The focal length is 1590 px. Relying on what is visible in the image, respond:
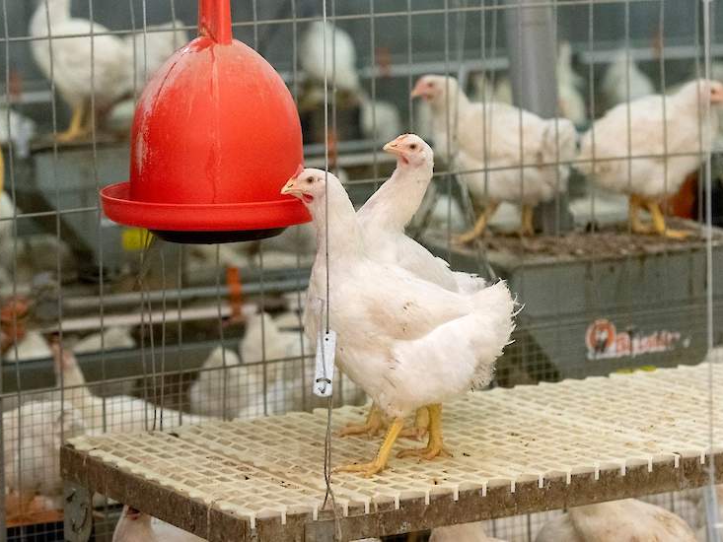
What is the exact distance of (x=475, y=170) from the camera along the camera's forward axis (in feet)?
13.3

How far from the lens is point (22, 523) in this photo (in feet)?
13.2

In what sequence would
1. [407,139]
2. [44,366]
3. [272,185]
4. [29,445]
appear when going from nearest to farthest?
[272,185], [407,139], [29,445], [44,366]

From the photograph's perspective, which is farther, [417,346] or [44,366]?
[44,366]

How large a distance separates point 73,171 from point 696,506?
2.42m

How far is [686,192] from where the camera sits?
5610mm

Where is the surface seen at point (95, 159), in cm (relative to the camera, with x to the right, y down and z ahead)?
(-60, -25, 357)

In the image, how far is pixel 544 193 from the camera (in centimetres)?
471

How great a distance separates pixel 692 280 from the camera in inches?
181

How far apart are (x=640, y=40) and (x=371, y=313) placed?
4011 mm

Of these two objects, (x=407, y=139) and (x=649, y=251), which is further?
(x=649, y=251)

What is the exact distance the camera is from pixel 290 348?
5184 mm

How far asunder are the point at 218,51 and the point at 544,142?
6.68 ft

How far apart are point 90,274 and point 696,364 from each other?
219 centimetres

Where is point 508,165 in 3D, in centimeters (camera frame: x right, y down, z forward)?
(43, -31, 465)

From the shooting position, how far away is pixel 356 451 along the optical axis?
3.30 metres

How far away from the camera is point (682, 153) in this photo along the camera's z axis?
4.63 metres

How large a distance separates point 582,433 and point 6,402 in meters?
1.89

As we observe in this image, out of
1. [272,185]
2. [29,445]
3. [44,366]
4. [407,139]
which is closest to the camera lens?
[272,185]

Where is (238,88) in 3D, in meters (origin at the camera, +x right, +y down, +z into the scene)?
(-0.21, -0.31, 2.66)

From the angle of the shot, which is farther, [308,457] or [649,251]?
[649,251]

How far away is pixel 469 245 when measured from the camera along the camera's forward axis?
4648mm

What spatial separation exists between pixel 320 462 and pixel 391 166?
2.62 meters
